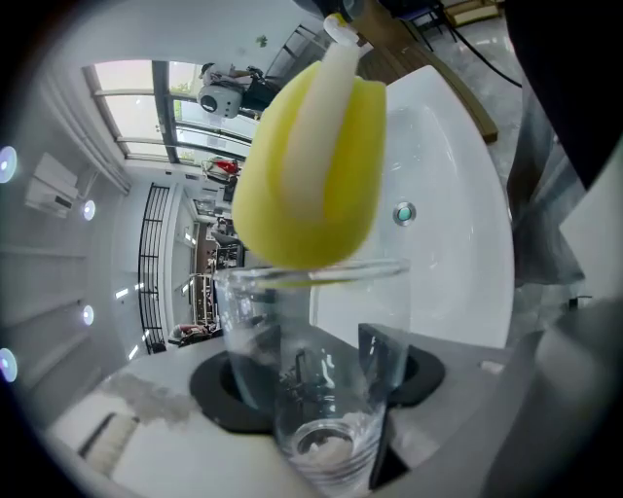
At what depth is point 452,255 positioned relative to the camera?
0.562 feet
